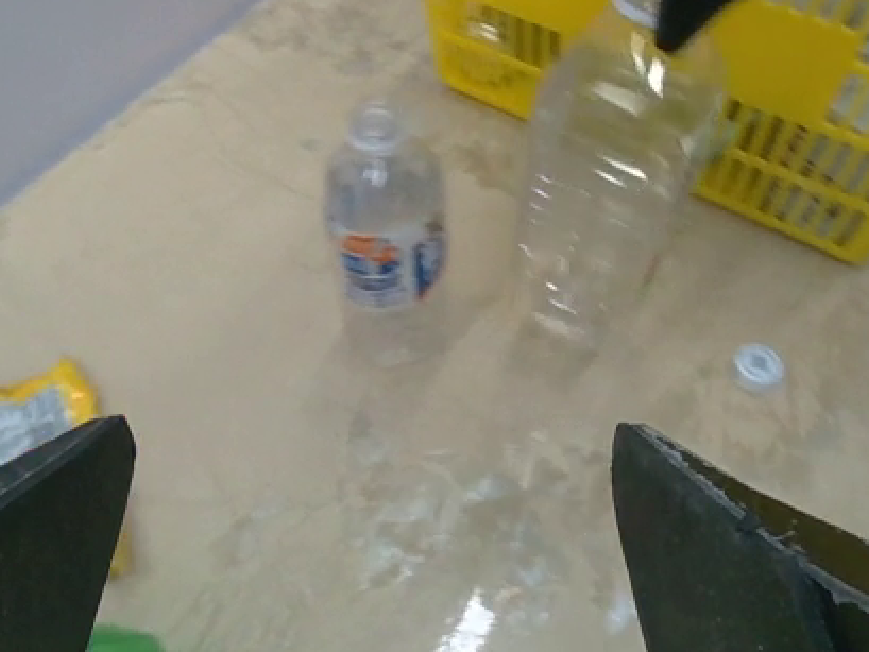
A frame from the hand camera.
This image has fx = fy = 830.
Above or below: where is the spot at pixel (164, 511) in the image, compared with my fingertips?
below

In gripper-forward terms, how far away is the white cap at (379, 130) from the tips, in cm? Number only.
27.3

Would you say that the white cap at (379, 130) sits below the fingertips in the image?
no

